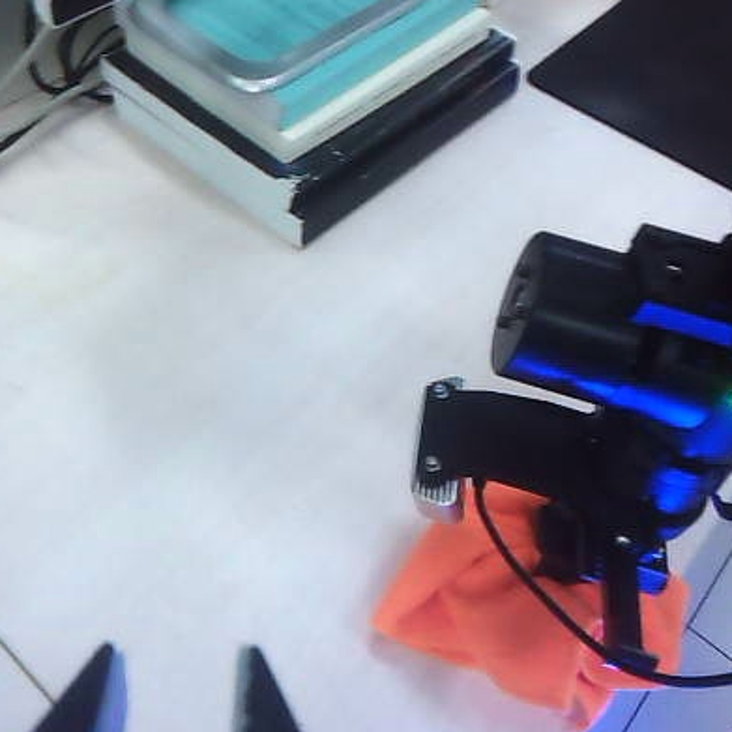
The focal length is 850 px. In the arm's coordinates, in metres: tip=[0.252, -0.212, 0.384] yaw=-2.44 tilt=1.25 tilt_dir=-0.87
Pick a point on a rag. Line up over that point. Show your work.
Rag: pixel (472, 614)
Spot straight below the gripper: below the picture
Error right in the picture: about 0.117 m
Error up in the picture: about 0.147 m
Picture right, in the arm's axes = (cos(yaw), sin(yaw)) = (cos(-2.44), sin(-2.44)) = (-0.764, -0.645)
Picture up, in the arm's axes = (-sin(yaw), cos(yaw)) = (0.645, -0.764)
Move = error right * picture right + error up * picture up = 0.117 * (-0.764, -0.645) + 0.147 * (0.645, -0.764) = (0.005, -0.188) m
New position = tip + move = (0.252, -0.212) + (0.005, -0.188) = (0.257, -0.400) m
Length of the move = sqrt(0.005^2 + (-0.188)^2) = 0.188 m
Lined up already (within 0.02 m)? 0.188 >= 0.02, so no
